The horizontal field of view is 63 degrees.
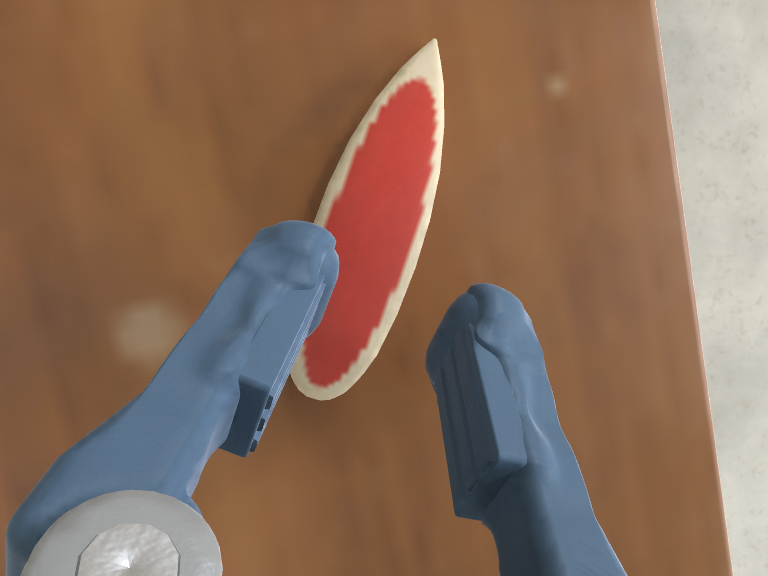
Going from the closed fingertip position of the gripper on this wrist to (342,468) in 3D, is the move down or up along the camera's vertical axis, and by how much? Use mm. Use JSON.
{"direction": "down", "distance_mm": 40}

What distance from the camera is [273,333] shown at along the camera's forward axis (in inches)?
3.66

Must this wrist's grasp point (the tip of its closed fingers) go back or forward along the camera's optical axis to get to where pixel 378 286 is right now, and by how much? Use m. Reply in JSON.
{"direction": "forward", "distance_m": 0.019}

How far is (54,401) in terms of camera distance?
0.455 ft

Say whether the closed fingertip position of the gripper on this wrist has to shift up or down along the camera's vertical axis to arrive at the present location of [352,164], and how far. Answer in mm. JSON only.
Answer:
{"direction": "up", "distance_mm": 30}

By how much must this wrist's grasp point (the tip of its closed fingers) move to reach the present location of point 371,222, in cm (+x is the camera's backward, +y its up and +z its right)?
(-1.8, 1.8, -0.3)

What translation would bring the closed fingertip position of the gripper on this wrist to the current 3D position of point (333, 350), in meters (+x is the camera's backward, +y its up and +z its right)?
(-0.019, -0.011, -0.012)

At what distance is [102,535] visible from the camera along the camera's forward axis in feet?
0.199

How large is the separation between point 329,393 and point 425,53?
8.0cm

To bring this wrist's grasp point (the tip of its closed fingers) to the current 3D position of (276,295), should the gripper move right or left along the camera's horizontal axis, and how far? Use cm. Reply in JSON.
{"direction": "left", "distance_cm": 1.7}

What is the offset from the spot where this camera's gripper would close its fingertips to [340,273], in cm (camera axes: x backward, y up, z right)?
(-1.8, 0.6, -1.0)

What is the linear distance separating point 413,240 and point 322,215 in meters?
0.021

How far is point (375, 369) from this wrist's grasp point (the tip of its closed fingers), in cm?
3.0

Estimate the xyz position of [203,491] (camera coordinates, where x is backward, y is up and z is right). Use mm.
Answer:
(-145, -47, -42)

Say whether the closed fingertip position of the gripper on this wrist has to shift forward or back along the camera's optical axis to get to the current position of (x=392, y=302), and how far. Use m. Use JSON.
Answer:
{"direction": "forward", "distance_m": 0.020}

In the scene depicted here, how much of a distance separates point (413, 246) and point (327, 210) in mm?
21

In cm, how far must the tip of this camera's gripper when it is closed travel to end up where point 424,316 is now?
2.8

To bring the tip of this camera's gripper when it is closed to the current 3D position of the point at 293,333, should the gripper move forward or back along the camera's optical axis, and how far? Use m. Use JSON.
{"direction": "back", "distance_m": 0.028}

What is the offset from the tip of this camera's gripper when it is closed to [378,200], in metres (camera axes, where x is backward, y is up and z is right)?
(-0.017, 0.022, -0.002)

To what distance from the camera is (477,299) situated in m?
0.114
